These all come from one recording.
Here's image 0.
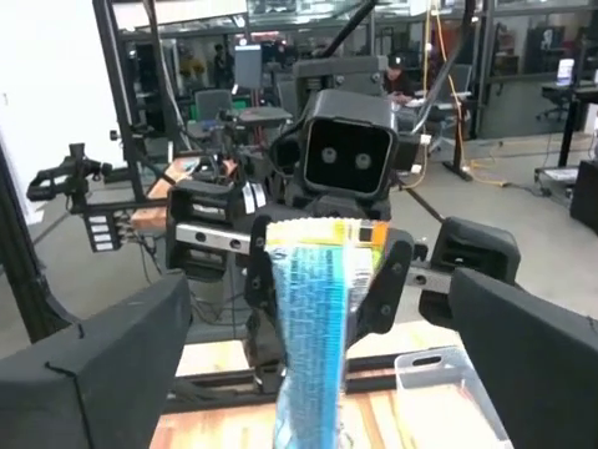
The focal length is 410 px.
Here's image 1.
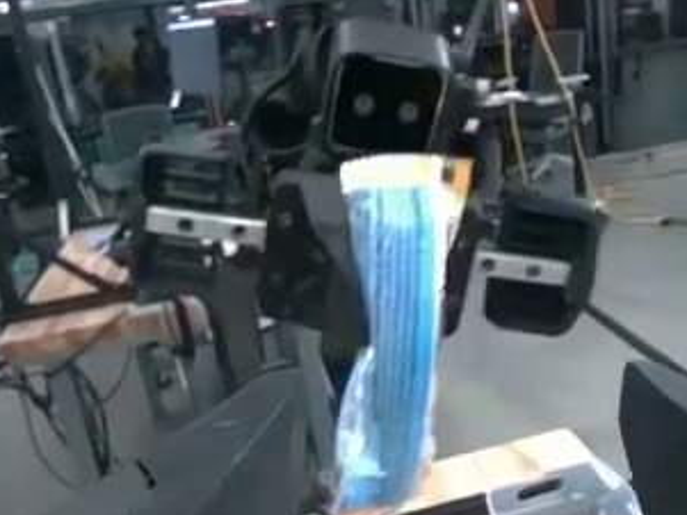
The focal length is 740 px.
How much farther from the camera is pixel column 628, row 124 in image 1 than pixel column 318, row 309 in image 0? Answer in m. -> 5.57 m
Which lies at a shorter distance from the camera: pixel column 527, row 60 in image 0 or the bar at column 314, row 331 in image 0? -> the bar at column 314, row 331 in image 0
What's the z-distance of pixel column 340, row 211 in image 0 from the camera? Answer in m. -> 0.21 m
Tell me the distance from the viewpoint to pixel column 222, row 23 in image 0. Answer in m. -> 4.99 m
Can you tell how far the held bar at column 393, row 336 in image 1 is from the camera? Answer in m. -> 0.21 m
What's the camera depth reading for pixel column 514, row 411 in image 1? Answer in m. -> 2.71 m
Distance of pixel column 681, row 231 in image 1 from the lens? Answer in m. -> 4.29 m
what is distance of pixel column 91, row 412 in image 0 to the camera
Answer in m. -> 0.06 m
